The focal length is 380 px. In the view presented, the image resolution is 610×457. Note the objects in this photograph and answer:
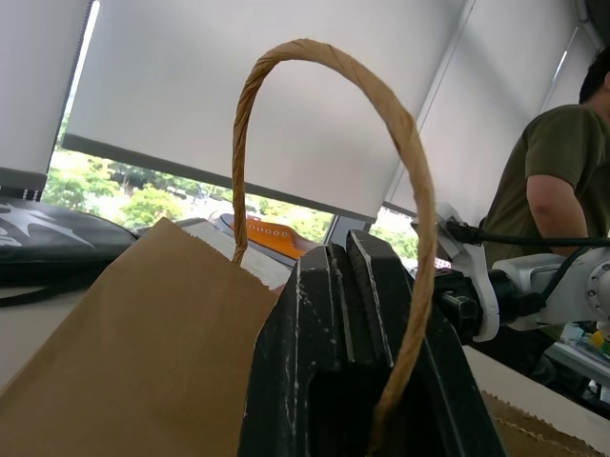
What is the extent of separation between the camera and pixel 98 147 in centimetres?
61.8

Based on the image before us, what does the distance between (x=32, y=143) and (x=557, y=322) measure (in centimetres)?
69.8

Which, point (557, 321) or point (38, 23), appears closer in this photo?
point (557, 321)

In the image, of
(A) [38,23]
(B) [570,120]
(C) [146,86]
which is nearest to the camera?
(A) [38,23]

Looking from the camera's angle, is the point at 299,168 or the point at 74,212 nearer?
the point at 74,212

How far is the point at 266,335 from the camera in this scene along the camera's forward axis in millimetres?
64

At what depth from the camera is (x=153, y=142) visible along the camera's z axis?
0.70 m

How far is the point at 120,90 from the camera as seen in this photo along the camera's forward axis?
2.070 feet

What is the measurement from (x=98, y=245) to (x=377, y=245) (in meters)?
0.47

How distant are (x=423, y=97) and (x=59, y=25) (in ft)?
3.45

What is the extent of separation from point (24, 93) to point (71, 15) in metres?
0.13

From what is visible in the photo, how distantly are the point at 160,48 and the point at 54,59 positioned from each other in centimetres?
17.9

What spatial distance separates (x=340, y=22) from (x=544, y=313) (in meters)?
0.85

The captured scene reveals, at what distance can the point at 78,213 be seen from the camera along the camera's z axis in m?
0.56

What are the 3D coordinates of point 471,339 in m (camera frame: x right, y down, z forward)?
(0.127, 0.084, 0.287)

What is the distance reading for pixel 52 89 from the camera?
545 mm

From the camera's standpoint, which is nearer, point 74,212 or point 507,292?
point 507,292

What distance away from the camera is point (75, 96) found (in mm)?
582

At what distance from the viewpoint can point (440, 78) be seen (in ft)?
4.20

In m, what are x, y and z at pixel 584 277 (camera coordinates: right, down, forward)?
(0.218, 0.037, 0.292)

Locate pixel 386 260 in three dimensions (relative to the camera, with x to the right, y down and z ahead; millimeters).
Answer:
(16, 6, 73)

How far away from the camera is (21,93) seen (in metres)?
0.52

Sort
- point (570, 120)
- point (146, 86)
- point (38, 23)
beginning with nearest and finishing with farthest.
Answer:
point (38, 23) → point (146, 86) → point (570, 120)
